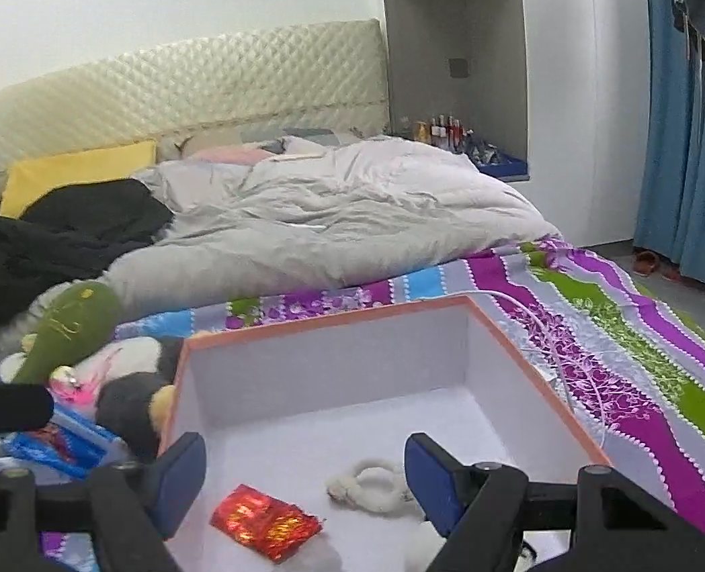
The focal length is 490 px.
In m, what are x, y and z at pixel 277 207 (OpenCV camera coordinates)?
(-0.156, -0.169, 1.048)

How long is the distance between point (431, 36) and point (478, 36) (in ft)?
0.683

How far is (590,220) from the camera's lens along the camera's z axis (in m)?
2.094

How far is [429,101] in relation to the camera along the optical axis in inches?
82.96

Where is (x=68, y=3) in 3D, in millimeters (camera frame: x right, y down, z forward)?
(-1131, -1214, 1586)

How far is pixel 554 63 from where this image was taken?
1.729m

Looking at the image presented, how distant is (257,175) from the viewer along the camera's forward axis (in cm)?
122.8

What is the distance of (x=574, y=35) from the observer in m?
1.701

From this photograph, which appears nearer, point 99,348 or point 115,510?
point 115,510

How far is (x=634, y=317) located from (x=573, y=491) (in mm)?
709

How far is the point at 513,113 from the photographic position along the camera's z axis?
187.6 cm

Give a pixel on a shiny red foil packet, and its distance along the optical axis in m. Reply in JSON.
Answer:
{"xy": [265, 521], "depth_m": 0.398}

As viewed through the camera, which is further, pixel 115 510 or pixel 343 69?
pixel 343 69

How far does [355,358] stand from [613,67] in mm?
1993

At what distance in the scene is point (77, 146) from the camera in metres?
1.753

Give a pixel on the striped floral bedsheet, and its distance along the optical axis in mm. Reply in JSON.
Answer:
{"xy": [667, 339], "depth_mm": 623}

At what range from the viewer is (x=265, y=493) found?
0.445 m

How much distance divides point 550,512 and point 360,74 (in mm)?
2109

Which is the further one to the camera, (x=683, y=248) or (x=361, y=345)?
(x=683, y=248)

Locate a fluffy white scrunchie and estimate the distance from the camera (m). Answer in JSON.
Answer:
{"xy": [368, 480], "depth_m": 0.438}
